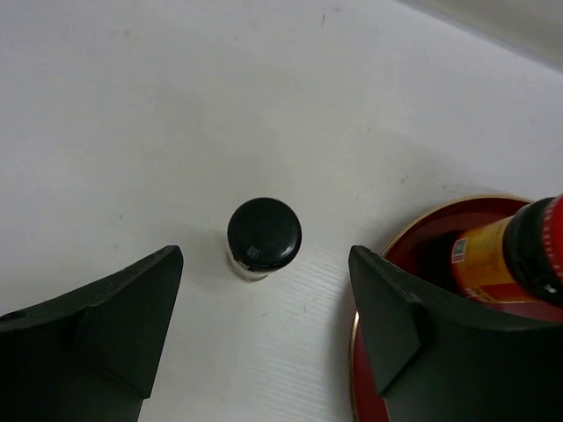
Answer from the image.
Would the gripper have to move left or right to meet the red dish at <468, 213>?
Confirmed: right.
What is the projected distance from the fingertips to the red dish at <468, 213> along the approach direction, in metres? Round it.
Around 0.12 metres forward.
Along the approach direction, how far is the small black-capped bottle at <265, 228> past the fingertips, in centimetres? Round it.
3 centimetres or so.
